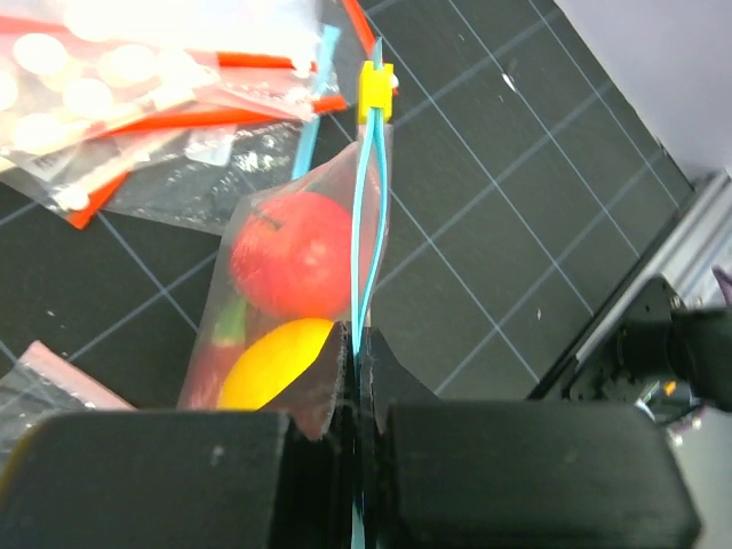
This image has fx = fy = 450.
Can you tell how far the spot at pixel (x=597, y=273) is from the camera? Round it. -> It's 49 cm away.
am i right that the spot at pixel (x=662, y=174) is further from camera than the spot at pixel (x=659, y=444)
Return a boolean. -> True
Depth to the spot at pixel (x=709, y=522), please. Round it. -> Maybe 48 cm.
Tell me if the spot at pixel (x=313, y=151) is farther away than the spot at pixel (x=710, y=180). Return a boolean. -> False
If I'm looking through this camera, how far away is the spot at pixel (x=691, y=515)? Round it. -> It's 3 cm away.
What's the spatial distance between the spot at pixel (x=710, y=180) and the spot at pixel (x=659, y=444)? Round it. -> Straight line: 72 cm.
